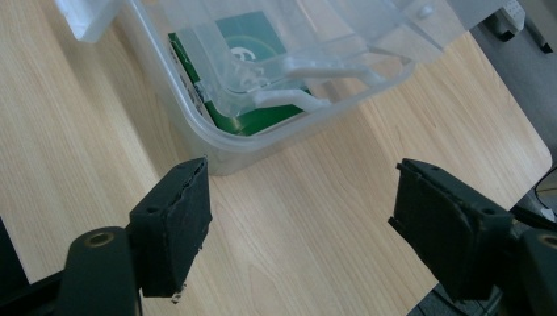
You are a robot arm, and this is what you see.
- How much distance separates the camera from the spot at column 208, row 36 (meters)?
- About 0.171 metres
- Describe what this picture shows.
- A gripper with two dark jaws is held open above a wooden-looking table, near a see-through plastic box holding something green.
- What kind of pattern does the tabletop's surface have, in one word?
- Woodgrain
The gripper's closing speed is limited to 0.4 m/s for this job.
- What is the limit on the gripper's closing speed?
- 0.4 m/s
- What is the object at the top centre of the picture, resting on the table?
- It is a clear plastic container with green items inside.
